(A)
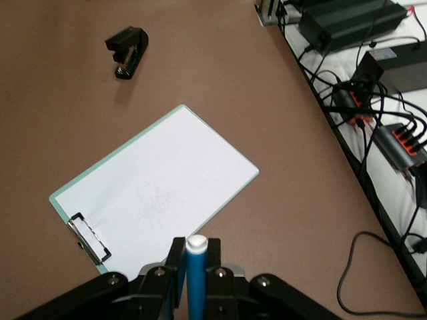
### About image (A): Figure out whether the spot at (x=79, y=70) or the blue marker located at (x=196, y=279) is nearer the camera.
The blue marker located at (x=196, y=279) is nearer.

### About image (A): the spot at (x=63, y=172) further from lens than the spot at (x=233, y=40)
nope

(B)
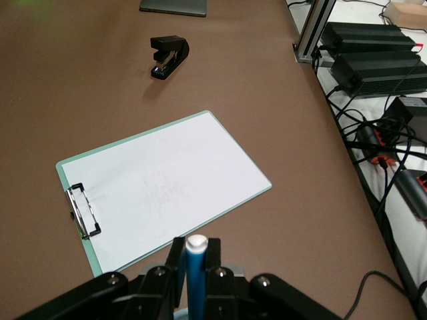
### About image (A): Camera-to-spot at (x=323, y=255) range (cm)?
Maybe 41.3 centimeters.

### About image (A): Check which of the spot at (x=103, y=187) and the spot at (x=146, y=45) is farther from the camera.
I think the spot at (x=146, y=45).

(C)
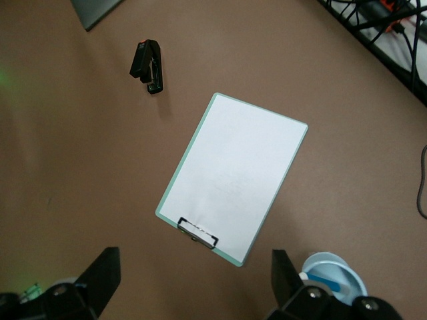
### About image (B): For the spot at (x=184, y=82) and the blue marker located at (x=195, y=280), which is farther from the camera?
The spot at (x=184, y=82) is further.

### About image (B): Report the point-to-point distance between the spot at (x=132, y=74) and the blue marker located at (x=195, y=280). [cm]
Just about 56.5 centimeters.

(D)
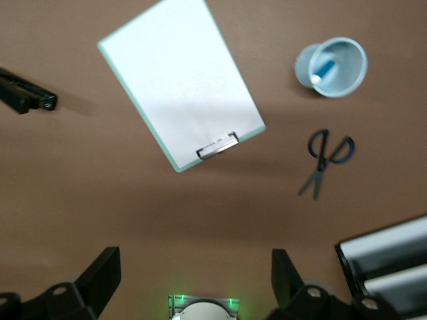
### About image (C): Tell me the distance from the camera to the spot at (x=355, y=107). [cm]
About 48.7 centimeters.

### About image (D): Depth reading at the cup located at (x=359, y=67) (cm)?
About 42.0 centimeters from the camera.

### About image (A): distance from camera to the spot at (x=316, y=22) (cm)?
I'd estimate 62.4 centimeters.

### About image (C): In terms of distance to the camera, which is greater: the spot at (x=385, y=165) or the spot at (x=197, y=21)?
The more distant is the spot at (x=197, y=21).

